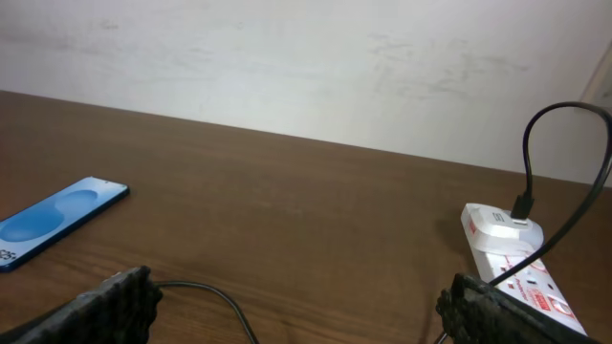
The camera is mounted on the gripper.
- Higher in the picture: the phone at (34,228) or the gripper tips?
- The phone at (34,228)
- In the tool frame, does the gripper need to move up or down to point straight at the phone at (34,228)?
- Down
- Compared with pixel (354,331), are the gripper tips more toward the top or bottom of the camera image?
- Top
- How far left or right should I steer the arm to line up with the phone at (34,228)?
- Left 295 mm
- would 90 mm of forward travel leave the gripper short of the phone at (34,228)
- Yes
